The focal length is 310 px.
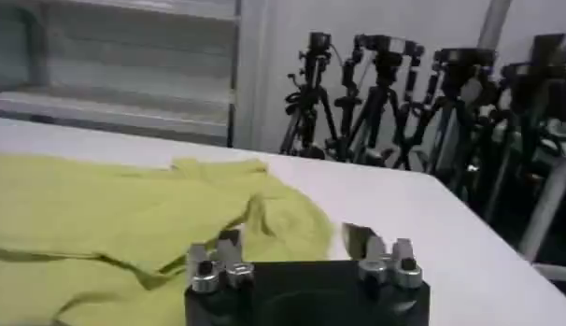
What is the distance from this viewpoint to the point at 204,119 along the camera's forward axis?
1120mm

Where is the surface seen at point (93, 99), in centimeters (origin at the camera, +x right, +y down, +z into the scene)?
(-72.1, -24.2, 119.1)

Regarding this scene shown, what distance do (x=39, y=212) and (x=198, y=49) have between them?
1144 millimetres

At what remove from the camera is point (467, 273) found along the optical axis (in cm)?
31.2

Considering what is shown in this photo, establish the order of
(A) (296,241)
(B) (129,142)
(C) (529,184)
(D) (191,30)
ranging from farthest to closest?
(D) (191,30)
(C) (529,184)
(B) (129,142)
(A) (296,241)

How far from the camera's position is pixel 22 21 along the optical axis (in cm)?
127.4

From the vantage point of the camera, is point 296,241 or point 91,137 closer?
point 296,241

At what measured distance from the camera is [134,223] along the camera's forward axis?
324 millimetres

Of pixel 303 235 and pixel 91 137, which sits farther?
pixel 91 137

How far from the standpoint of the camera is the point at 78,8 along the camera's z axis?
1.308 m

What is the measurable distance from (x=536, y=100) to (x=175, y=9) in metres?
1.287

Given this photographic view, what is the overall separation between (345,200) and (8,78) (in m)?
1.467

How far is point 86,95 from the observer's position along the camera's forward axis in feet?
4.071

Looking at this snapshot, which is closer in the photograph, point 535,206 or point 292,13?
point 535,206

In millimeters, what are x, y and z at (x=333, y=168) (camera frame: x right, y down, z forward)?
(92, 10, 560)

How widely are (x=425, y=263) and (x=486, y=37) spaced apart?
1594 millimetres

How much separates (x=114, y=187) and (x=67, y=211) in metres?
0.069

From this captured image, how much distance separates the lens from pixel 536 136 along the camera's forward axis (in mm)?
1030

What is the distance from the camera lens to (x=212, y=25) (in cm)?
130.8

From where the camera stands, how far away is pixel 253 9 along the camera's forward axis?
4.183 ft

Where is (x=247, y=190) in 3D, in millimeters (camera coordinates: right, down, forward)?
(-49, 38, 434)

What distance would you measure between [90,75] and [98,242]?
4.461ft

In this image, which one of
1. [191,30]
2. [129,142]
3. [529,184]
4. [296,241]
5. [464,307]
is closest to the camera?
[464,307]
